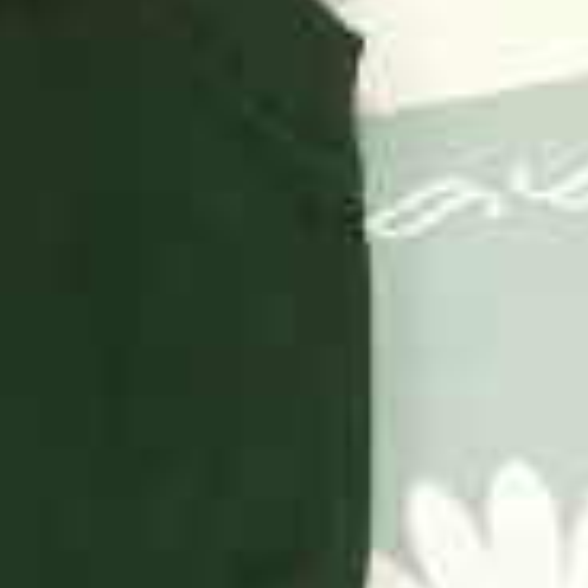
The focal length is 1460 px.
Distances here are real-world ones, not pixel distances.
The estimated distance from the spot at (99, 431) to the spot at (546, 194) is 10.9 centimetres.
The 3D distance between the spot at (572, 41) and the spot at (495, 297) comes to 5.1 centimetres.
The estimated depth of the spot at (99, 431) from the camera is 33.3 centimetres.
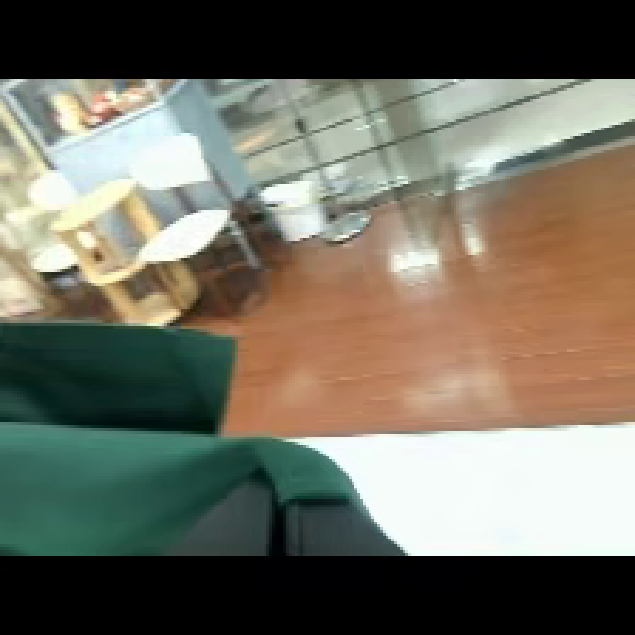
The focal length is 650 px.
The estimated distance from the spot at (256, 500) to the spot at (633, 449) is 66.7 centimetres.
The 3D distance between the spot at (633, 469) and the spot at (205, 528) comes to 67.1 centimetres.
The estimated depth of the spot at (633, 449) from the camera is 70.0 centimetres.
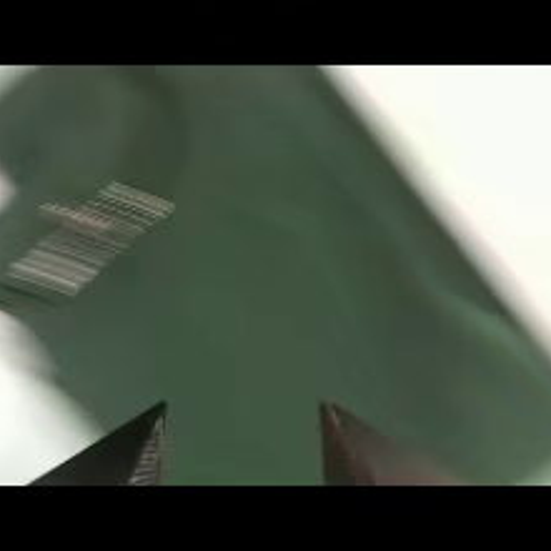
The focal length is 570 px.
The estimated distance from the spot at (401, 239) to the spot at (544, 311) is 7.2 centimetres.
The 3D distance between the spot at (251, 156) and the spot at (241, 118) comes to 1.8 centimetres.
The estimated depth of the spot at (381, 186) from the camera is 27.6 centimetres.
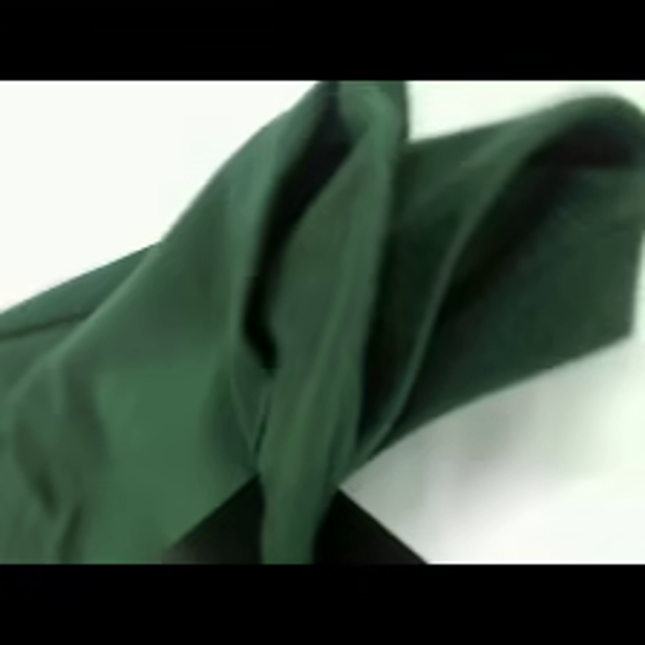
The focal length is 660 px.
The estimated distance from the spot at (467, 105) to the spot at (611, 367) is 8.4 centimetres.
The 3D distance between the spot at (542, 410) and the spot at (565, 482) comes to 2.1 centimetres.
The estimated depth of the spot at (254, 125) from the camera is 23.3 centimetres.
